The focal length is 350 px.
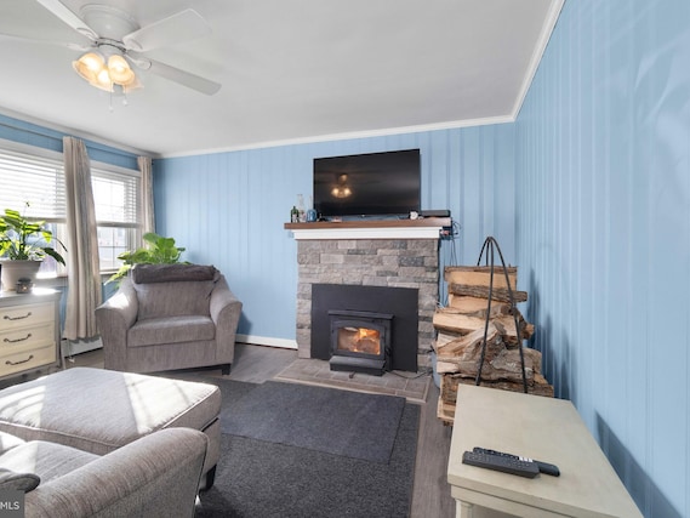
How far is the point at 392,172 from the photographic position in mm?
3476

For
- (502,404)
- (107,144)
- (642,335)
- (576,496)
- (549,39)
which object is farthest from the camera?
(107,144)

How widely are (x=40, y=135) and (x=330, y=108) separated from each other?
9.29 feet

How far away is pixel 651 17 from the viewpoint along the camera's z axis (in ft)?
2.97

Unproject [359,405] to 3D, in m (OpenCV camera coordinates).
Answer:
(0.10, 1.05, 2.53)

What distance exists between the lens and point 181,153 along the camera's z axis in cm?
438

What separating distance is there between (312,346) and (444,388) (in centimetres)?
208

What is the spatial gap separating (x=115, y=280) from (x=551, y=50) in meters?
4.47

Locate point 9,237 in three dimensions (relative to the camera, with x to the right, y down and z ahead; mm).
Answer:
(-2945, -191, 2943)

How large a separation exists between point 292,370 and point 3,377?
7.47 ft

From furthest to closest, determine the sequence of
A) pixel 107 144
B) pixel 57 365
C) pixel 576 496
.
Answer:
pixel 107 144 > pixel 57 365 > pixel 576 496

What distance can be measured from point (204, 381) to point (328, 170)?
233 cm

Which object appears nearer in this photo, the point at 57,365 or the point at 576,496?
the point at 576,496

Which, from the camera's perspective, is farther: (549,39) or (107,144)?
(107,144)

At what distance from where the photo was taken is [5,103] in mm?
2839

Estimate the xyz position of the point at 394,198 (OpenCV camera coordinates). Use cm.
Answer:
(48, -59, 347)

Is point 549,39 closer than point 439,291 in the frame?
Yes

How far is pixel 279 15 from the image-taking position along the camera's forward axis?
71.2 inches

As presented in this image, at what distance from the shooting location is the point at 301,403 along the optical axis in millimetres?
2534

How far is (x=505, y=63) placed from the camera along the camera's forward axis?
7.70 ft

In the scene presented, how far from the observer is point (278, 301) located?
400cm

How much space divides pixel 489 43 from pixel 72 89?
295 cm

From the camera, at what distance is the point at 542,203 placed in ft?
6.95
